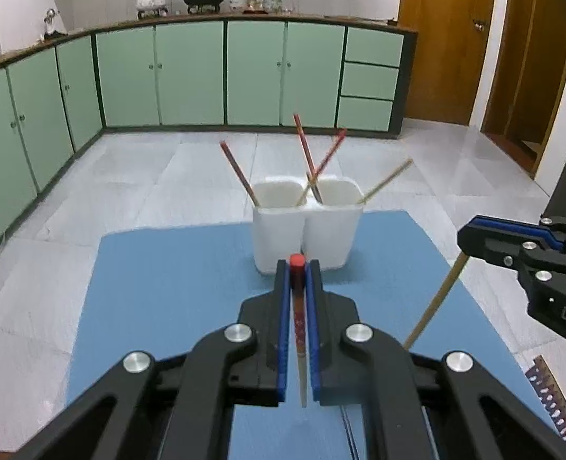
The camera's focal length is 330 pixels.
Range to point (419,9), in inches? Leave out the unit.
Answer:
78.2
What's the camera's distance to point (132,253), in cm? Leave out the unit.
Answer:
50.3
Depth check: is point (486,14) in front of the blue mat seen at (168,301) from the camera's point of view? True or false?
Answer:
False.
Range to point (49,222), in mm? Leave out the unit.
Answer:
1298
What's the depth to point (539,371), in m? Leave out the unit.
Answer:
0.563
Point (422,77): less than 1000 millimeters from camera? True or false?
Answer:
False.
